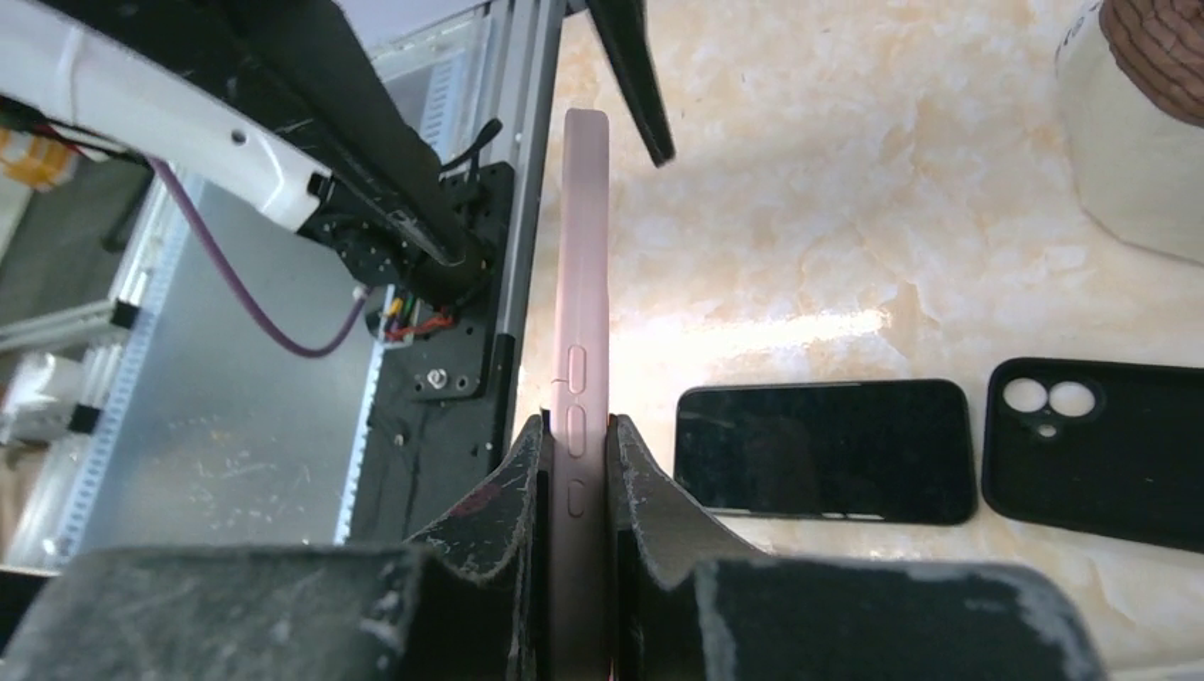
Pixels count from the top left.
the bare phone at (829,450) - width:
7 centimeters
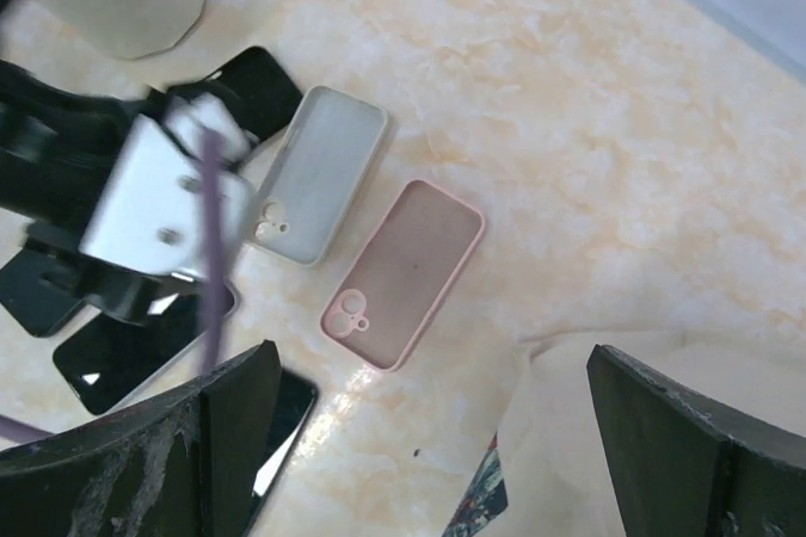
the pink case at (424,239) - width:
8 centimeters
